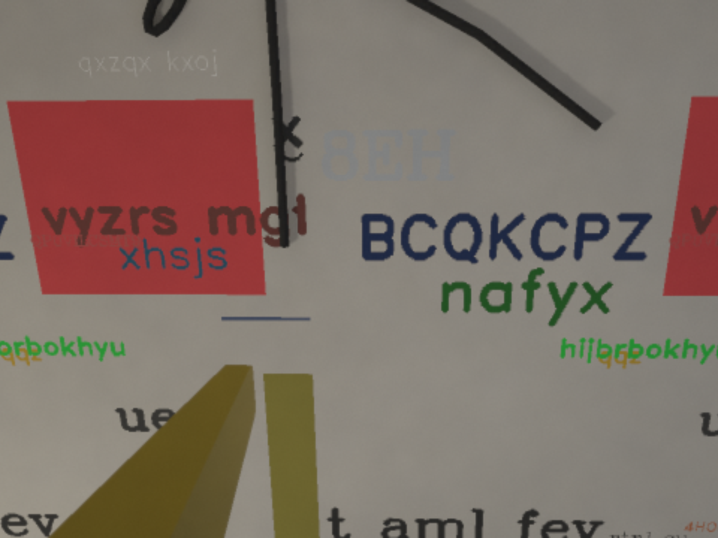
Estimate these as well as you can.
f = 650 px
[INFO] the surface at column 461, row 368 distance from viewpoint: 307mm
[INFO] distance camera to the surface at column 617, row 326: 297mm
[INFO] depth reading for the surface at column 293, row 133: 276mm
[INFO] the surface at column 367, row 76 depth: 267mm
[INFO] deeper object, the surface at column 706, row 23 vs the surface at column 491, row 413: the surface at column 491, row 413
